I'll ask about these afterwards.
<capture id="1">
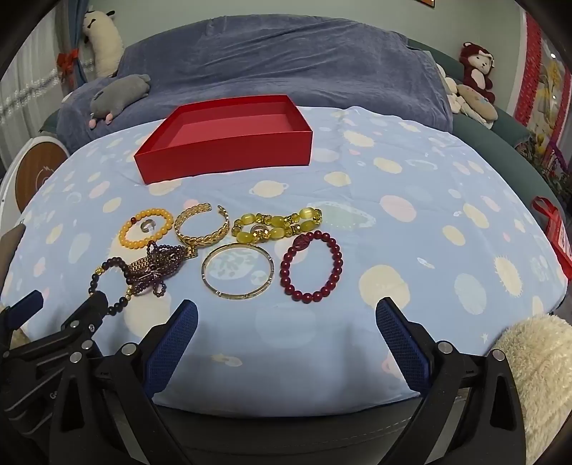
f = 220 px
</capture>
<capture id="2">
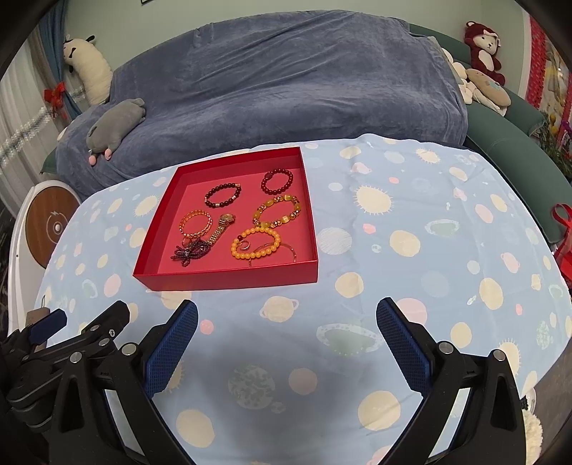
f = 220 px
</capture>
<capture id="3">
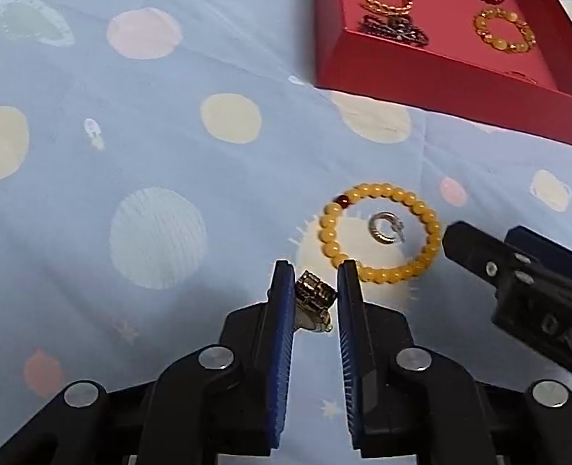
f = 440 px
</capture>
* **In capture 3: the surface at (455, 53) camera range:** 30.9 centimeters
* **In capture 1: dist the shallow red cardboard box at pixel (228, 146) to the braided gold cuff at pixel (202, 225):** 10.8 centimeters
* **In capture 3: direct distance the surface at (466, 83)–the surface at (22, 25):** 28.2 centimeters
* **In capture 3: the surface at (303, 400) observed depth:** 18.7 centimeters
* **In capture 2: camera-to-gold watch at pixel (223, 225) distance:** 33.0 centimeters
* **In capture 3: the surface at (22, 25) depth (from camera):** 21.9 centimeters
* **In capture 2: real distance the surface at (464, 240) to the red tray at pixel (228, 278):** 35.0 centimeters
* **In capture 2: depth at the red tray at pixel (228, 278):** 24.6 centimeters
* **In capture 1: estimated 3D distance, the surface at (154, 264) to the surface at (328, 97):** 96.7 centimeters
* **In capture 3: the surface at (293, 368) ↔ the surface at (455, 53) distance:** 26.4 centimeters
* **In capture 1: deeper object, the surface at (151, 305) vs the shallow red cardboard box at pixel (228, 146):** the shallow red cardboard box at pixel (228, 146)
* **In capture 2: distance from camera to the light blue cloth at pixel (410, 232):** 28.9 centimeters
